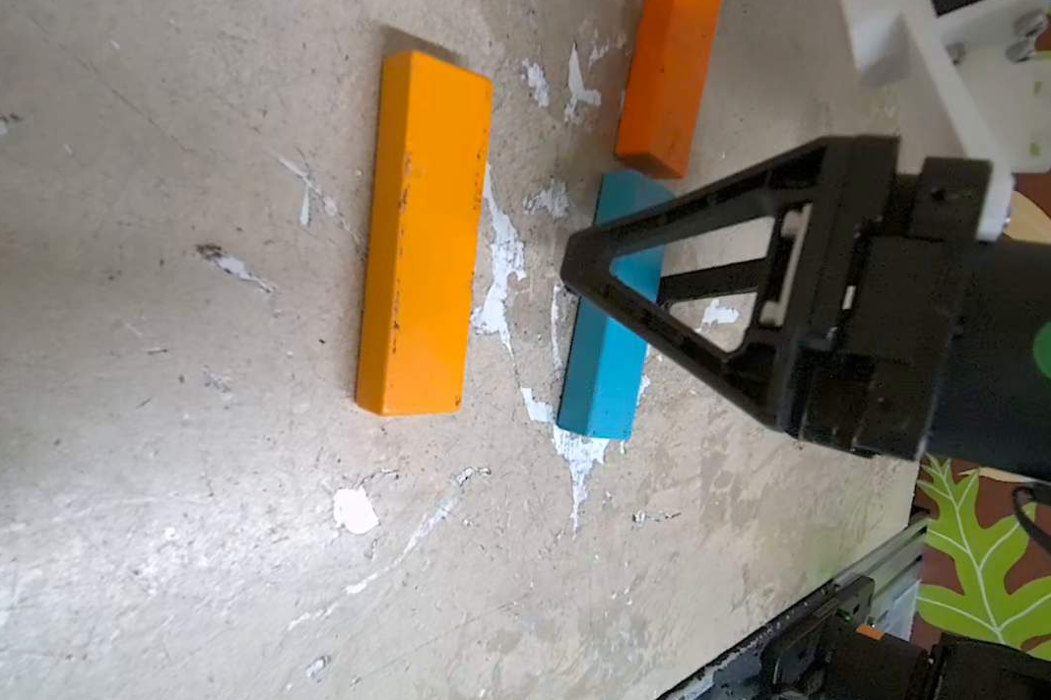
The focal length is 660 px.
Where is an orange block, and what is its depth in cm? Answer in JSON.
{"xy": [434, 98], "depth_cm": 17.0}
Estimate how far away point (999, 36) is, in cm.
18.0
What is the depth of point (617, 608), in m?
0.301
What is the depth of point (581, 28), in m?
0.224
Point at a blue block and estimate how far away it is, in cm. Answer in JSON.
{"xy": [605, 349], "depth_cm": 23.7}
